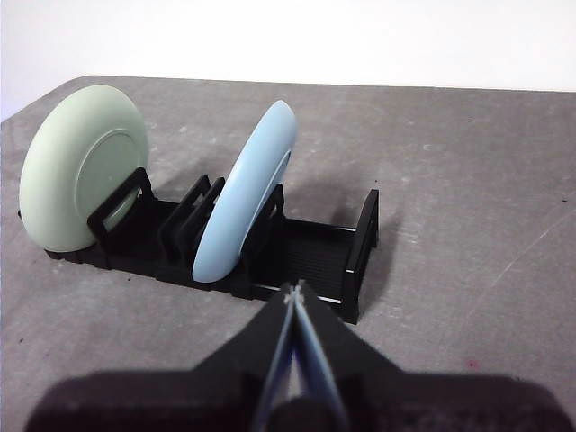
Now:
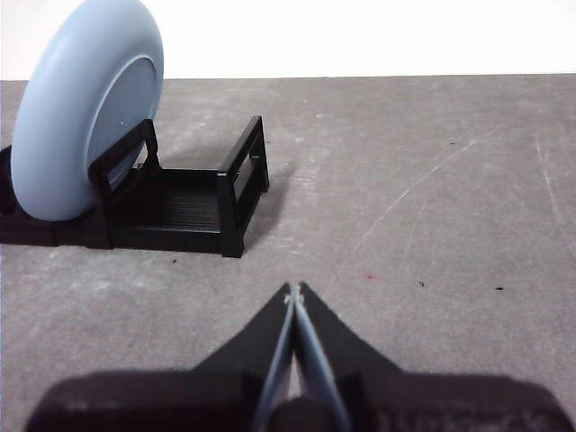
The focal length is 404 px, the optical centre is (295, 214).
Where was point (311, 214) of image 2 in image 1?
[418, 281]
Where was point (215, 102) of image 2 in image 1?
[323, 120]
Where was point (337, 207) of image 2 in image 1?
[443, 275]
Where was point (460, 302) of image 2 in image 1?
hidden
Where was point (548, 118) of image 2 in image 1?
out of view
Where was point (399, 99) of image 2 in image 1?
[511, 128]
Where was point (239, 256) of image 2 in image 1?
[355, 323]
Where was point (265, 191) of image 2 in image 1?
[375, 246]
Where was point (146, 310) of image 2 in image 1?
hidden
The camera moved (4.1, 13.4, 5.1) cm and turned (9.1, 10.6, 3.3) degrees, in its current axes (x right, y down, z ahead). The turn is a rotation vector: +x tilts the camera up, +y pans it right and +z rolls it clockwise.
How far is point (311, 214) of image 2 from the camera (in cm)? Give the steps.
Match in image 1: (418, 281)
Lens distortion: small
Corrected for the turn = (418, 281) rotated by (-9.1, -10.6, -3.3) degrees = (348, 340)
Disparity in y = 340 - 214 = 126 px
Pixels from centre = 340 - 214 = 126 px
Depth = (focal length * move down - pixels from centre * move ahead) / disparity = (404 * 13.4 - 126 * 5.1) / 126 = (5413.6 - 642.6) / 126 = 4771 / 126 = 37.9 cm
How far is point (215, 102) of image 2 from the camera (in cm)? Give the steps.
Match in image 1: (323, 120)
Lens distortion: small
Corrected for the turn = (323, 120) rotated by (-9.1, -10.6, -3.3) degrees = (245, 186)
Disparity in y = 186 - 102 = 84 px
Pixels from centre = 186 - 214 = -28 px
Depth = (focal length * move down - pixels from centre * move ahead) / disparity = (404 * 13.4 - (-28) * 5.1) / 84 = (5413.6 - (-142.8)) / 84 = 5556.4 / 84 = 66.1 cm
